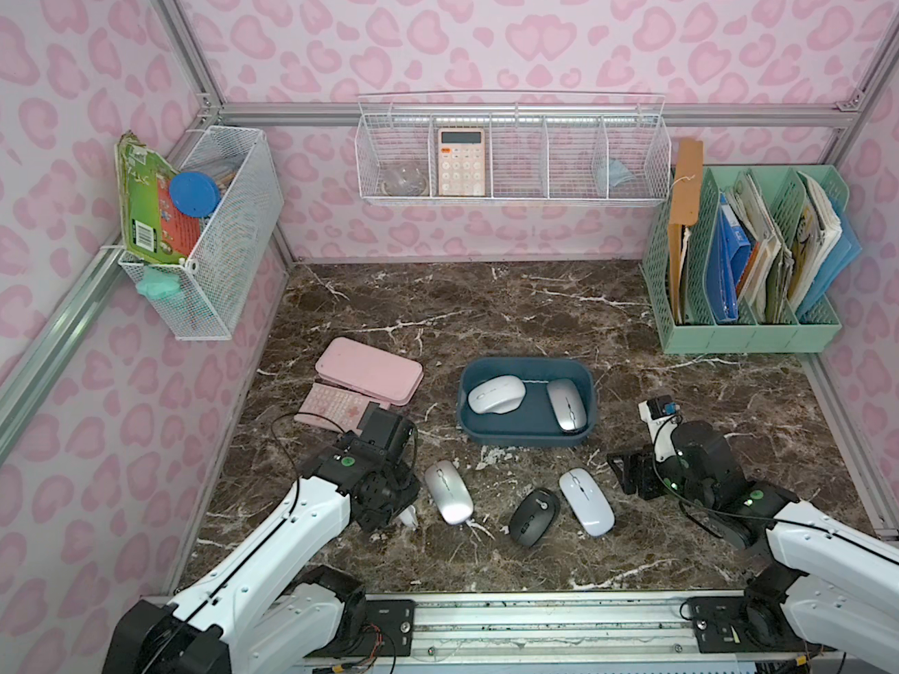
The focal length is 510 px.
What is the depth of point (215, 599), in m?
0.439
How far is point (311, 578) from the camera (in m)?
0.658
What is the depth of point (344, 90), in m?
0.950
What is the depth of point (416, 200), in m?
0.963
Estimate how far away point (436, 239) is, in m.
1.233
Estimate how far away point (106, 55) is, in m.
0.730
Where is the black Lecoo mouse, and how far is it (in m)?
(531, 519), 0.825 m
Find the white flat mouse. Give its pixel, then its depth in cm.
(584, 494), 85.6 cm
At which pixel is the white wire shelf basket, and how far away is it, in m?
(446, 148), 0.963 m
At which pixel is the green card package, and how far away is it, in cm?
(154, 230), 71.1 cm
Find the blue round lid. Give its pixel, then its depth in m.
(195, 194), 0.762 m
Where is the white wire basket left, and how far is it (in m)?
(203, 295), 0.740 m
